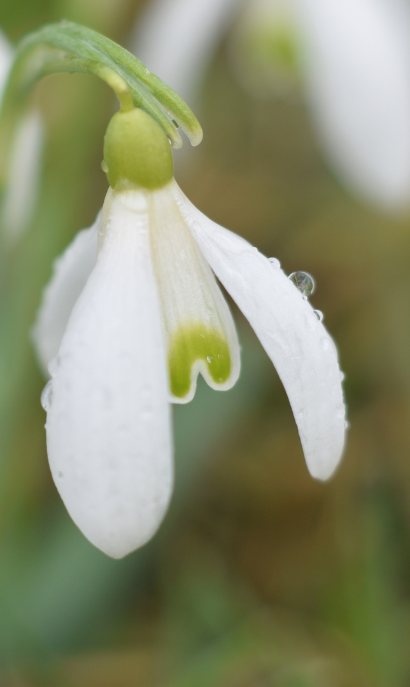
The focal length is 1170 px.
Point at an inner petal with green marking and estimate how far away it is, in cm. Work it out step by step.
Location: (190, 304)
Opposite edges: (160, 189), (213, 387)
Size in the image = √((213 − 160)² + (387 − 189)²) = 205 px
Actual size ≈ 1.3 cm
Depth = focal length × actual size ÷ size in the image = 1170 × 1.3 ÷ 205 = 7.4 cm
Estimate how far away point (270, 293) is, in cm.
7.0
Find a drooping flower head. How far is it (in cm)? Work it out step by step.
Location: (162, 341)
Opposite edges: (141, 543), (162, 131)
Size in the image = √((162 − 141)² + (543 − 131)²) = 413 px
Actual size ≈ 2.5 cm
Depth = focal length × actual size ÷ size in the image = 1170 × 2.5 ÷ 413 = 7.1 cm
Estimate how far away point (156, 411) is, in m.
0.066
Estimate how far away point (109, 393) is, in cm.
6.6
